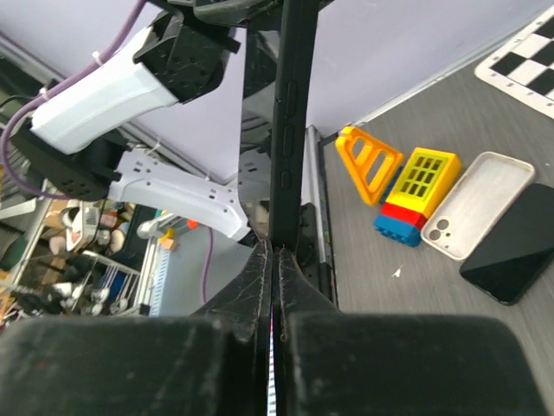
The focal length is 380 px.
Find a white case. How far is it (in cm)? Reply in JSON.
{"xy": [499, 175], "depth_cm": 48.8}
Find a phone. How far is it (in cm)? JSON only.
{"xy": [544, 217], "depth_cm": 42.6}
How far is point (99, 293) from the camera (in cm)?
269.0
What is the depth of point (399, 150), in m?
0.630
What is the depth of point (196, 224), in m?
0.950
